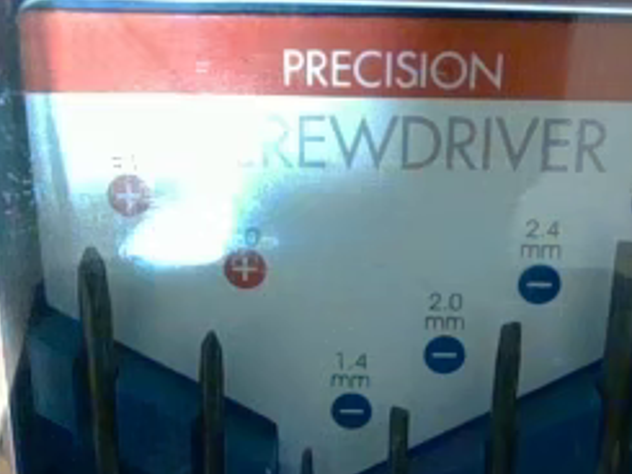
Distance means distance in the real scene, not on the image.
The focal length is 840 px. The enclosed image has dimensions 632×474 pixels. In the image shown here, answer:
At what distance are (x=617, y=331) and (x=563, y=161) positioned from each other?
0.02m

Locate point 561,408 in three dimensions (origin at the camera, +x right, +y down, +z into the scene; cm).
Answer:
(2.6, 1.8, 8.5)

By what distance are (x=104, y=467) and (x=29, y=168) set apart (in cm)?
3.1

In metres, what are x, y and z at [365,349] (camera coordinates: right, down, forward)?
(0.005, 0.012, 0.086)

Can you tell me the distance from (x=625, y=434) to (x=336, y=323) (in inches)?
1.27

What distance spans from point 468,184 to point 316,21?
21mm

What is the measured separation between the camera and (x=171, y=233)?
0.08 m

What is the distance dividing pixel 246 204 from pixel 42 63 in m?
0.02

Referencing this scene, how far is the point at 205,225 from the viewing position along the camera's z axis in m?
0.08

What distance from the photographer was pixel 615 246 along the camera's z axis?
0.273 feet

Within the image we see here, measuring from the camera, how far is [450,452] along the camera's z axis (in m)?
0.09

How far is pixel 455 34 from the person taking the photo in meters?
0.08

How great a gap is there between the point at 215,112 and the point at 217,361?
0.03 metres

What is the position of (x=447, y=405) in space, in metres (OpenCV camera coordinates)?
(0.014, 0.018, 0.086)

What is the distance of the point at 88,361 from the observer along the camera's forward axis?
0.280ft

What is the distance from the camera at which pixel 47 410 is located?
85mm

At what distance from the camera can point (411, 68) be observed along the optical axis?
0.08 metres

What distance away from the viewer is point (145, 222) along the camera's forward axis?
0.08m
